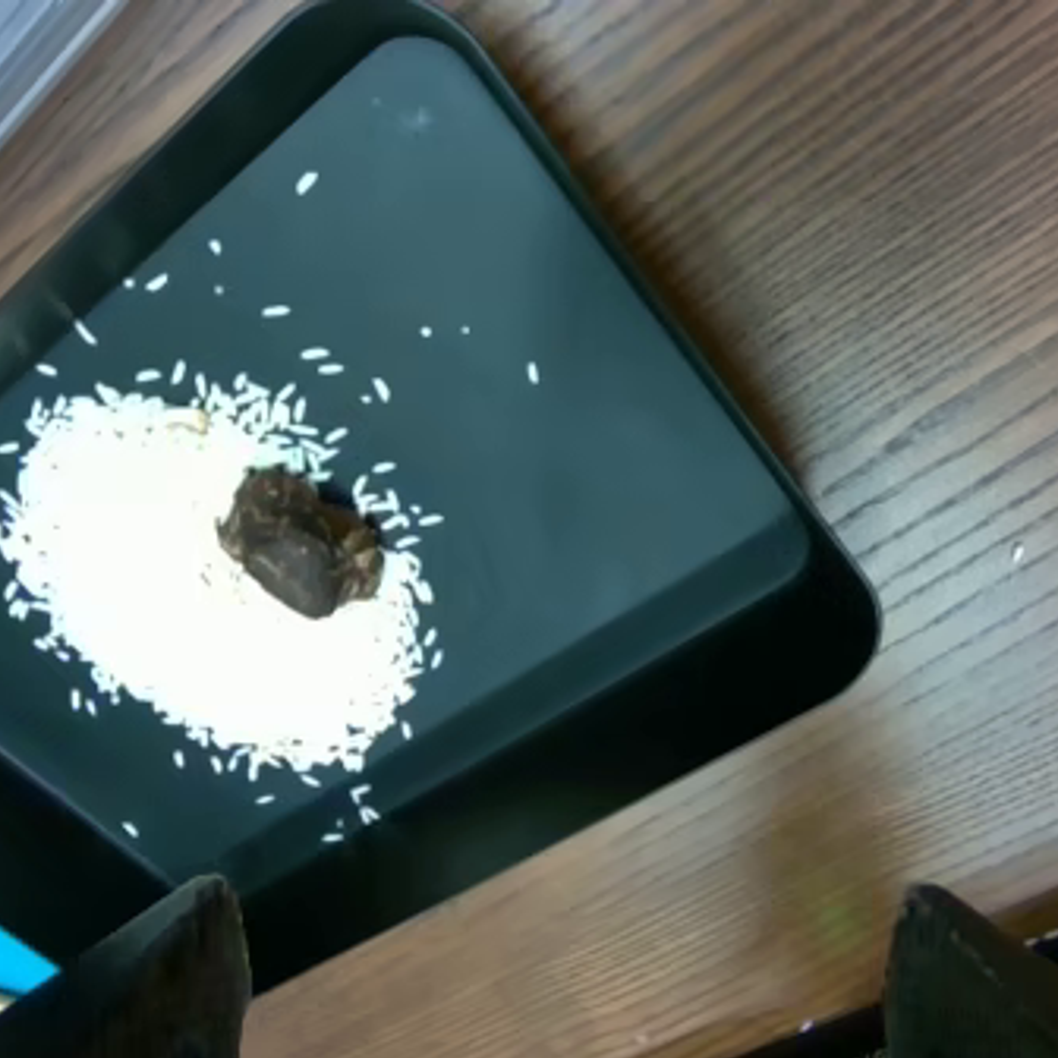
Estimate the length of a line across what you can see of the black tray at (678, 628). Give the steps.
True span ≈ 19.9 cm
Opposite edges: (8, 298), (543, 845)
Span in the image = √((543 - 8)² + (845 - 298)²) = 765 px
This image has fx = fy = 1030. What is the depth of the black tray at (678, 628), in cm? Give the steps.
Distance from the camera = focal length × true span / span in the image = 1030 × 19.9 / 765 = 26.8 cm
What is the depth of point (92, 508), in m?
0.28
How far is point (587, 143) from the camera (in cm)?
22.6
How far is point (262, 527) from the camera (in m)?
0.26
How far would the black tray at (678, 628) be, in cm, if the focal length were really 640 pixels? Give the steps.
Distance from the camera = focal length × true span / span in the image = 640 × 19.9 / 765 = 16.6 cm
